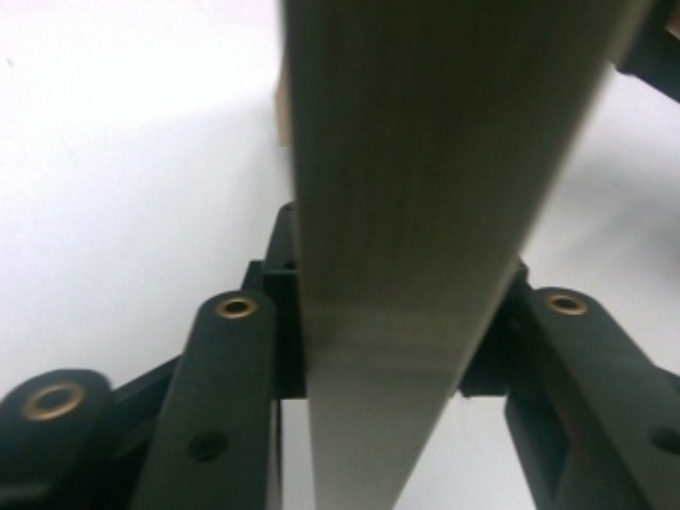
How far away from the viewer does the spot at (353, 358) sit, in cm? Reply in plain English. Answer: 7.8 cm, roughly.
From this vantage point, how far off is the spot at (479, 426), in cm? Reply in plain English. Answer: About 21.3 cm from the camera.
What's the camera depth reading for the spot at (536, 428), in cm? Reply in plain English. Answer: Maybe 7.4 cm.
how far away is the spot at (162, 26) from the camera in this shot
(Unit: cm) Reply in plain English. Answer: 35.8 cm from the camera.
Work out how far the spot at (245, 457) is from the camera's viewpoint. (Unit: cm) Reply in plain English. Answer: That's 5.2 cm.
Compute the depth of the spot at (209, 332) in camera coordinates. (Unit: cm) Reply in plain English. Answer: It's 7.3 cm away.
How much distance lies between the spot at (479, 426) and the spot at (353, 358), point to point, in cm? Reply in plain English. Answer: 16.1 cm or so.
